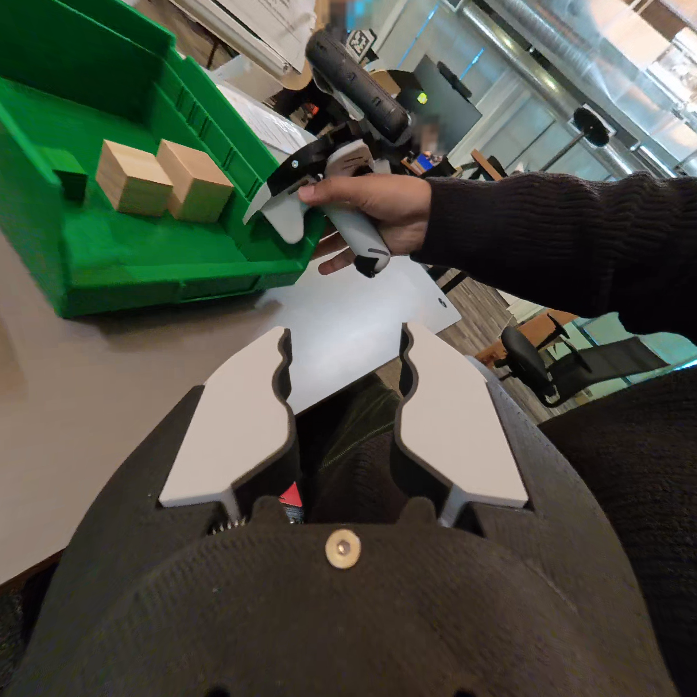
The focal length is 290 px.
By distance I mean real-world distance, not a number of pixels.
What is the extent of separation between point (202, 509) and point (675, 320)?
40.8cm

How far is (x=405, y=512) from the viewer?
0.191 ft

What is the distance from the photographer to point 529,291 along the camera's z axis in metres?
0.302

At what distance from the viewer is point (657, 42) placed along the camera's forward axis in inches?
123.23

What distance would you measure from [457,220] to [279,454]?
27.6cm

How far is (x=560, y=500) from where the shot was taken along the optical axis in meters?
0.060

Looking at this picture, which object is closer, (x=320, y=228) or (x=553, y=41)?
(x=320, y=228)

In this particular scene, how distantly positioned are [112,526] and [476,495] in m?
0.073

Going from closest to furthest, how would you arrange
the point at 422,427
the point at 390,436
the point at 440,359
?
the point at 422,427
the point at 440,359
the point at 390,436

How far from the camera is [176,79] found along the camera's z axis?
1.059 ft

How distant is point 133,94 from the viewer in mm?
329

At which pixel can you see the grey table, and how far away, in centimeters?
(112, 377), 18.7 centimeters

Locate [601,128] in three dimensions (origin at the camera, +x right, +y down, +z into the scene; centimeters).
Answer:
(212.1, -184.3, 246.4)

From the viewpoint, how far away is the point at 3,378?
0.505 feet

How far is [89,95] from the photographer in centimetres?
30.6

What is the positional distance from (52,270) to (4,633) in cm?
64.0

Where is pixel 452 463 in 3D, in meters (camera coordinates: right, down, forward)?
(0.024, 0.026, 0.067)
